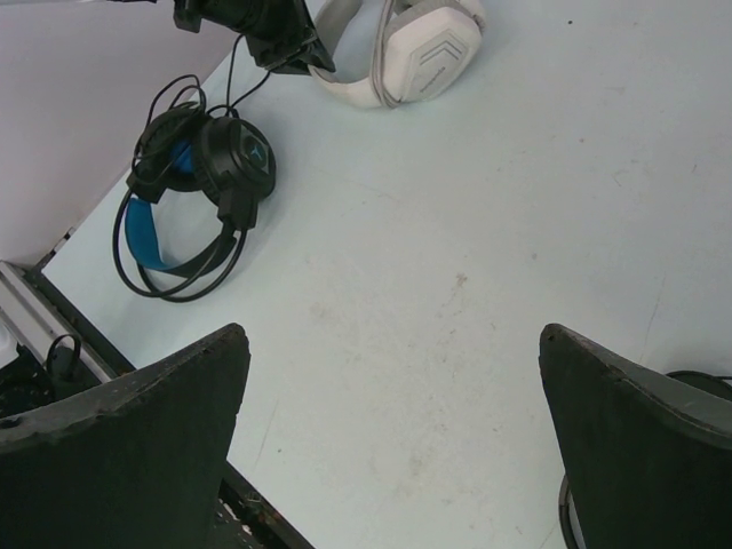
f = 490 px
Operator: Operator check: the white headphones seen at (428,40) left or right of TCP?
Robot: right
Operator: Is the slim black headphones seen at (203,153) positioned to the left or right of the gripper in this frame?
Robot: left
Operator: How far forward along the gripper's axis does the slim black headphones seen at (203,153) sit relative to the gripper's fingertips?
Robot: roughly 340mm
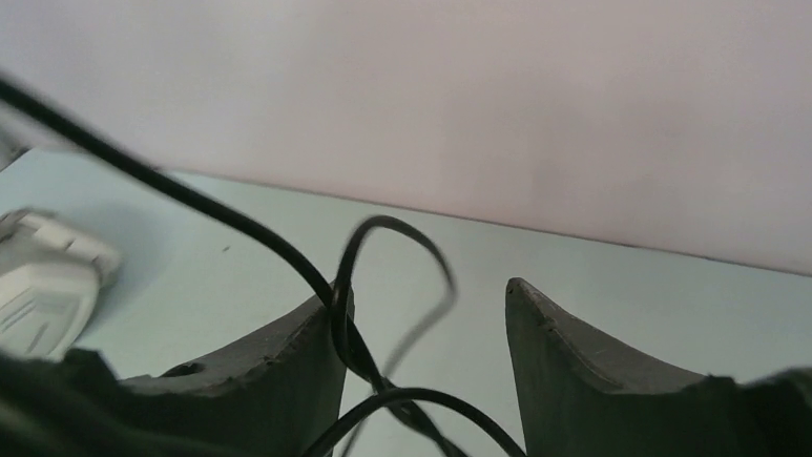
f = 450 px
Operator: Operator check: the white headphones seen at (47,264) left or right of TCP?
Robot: left
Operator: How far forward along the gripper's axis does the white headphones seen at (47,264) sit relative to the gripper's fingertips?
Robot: roughly 158mm
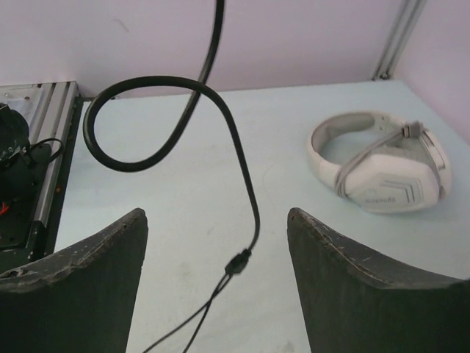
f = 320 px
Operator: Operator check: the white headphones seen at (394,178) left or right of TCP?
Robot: right
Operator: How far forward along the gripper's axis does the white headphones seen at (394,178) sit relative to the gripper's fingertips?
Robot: roughly 170mm
